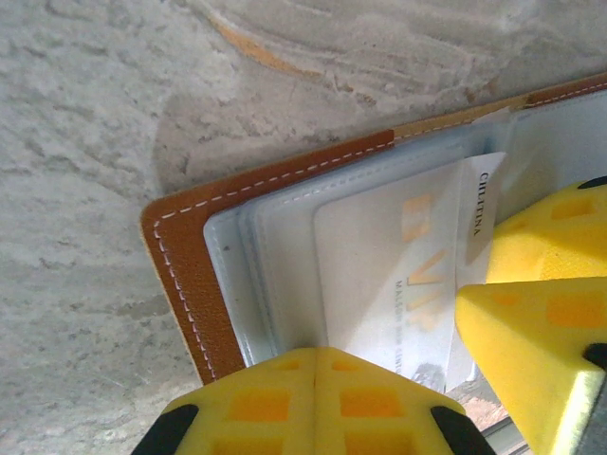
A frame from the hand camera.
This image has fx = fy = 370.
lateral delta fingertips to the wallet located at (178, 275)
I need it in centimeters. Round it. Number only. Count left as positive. +3
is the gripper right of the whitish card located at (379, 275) no
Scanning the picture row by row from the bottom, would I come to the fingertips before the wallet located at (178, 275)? yes
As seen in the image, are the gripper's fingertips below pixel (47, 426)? no
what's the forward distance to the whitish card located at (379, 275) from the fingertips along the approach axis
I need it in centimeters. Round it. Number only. 1
